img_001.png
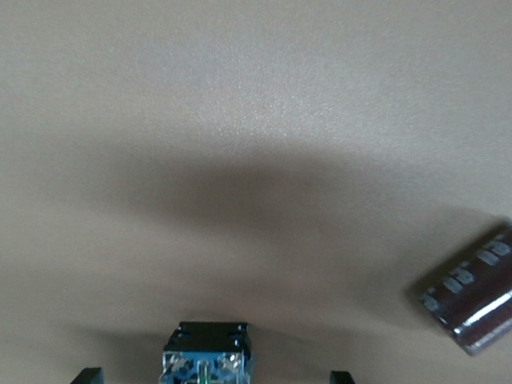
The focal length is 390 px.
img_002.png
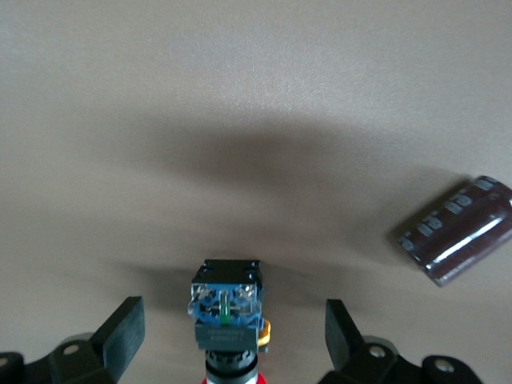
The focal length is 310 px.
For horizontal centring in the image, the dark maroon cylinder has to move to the left.
